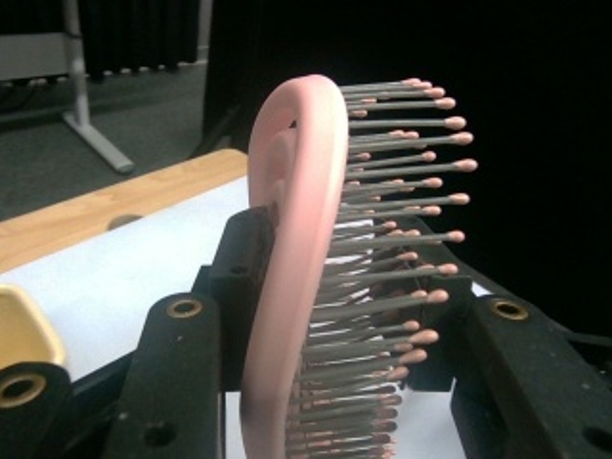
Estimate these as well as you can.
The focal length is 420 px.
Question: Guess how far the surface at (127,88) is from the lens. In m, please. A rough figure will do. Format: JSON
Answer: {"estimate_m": 2.1}

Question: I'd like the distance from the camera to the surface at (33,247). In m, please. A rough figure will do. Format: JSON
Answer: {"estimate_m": 0.4}

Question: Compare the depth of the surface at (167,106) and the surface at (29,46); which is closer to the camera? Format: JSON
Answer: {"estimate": "surface at (29,46)"}

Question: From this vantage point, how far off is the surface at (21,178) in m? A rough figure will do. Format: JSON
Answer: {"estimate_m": 1.4}

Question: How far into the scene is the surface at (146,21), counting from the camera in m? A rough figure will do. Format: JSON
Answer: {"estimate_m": 2.1}

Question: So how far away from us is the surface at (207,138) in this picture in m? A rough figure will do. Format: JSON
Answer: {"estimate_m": 1.6}

